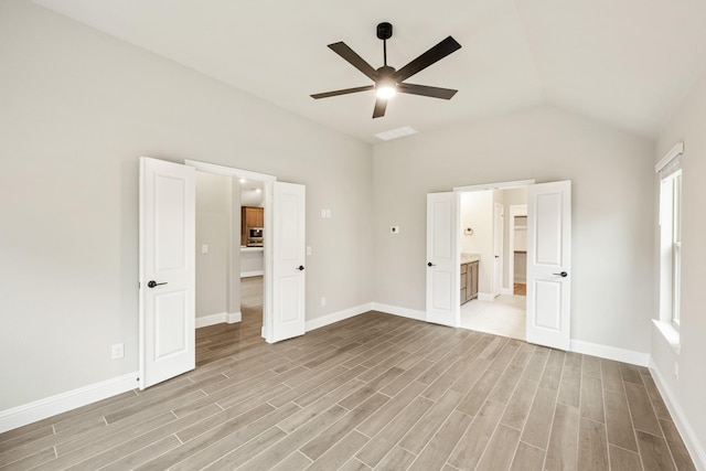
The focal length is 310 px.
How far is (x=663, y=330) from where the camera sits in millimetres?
2887

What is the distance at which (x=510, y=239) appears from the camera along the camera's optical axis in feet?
24.5

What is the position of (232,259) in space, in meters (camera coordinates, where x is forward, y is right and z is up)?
(4.93, -1.94, -0.39)

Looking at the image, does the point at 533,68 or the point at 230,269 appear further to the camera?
the point at 230,269

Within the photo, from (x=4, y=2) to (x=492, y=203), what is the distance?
7138 mm

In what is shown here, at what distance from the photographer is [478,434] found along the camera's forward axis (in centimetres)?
227

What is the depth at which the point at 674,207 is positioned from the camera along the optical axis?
3.03 metres

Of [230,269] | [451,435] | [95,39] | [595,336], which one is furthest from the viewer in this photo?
[230,269]

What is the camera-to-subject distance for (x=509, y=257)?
7.41 metres

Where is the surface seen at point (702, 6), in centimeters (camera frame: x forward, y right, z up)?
(150, 171, 113)

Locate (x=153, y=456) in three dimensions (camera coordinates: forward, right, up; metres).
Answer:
(2.01, -1.30, -1.44)

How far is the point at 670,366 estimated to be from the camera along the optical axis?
2684 mm

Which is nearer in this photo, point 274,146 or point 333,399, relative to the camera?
point 333,399

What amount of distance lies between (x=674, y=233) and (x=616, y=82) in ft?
5.48

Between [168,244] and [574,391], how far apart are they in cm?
416

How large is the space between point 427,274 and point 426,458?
3258 millimetres

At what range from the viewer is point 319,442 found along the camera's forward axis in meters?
2.16

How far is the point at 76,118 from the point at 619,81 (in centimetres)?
458

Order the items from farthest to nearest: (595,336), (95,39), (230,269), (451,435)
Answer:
(230,269), (595,336), (95,39), (451,435)

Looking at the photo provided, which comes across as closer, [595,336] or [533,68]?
[533,68]

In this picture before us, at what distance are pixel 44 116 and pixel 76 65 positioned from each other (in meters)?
0.53

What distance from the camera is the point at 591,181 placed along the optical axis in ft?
12.3

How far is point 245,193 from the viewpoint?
10.4 meters
